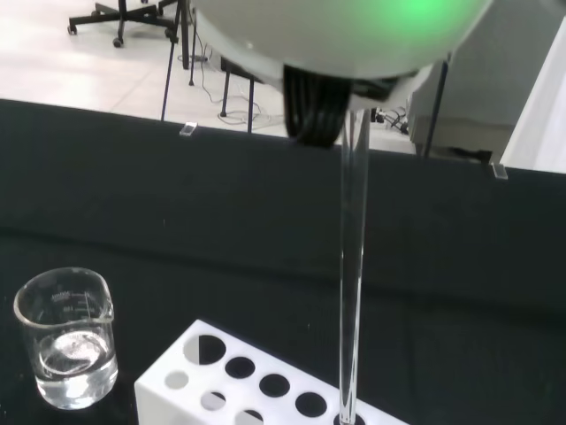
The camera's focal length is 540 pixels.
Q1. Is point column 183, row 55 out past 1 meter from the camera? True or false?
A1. True.

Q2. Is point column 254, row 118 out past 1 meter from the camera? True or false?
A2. True.

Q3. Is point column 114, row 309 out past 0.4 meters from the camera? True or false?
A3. True.

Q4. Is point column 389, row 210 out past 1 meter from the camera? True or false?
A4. False.

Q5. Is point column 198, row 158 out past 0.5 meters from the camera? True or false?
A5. True.

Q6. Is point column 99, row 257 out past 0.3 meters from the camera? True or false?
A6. True.

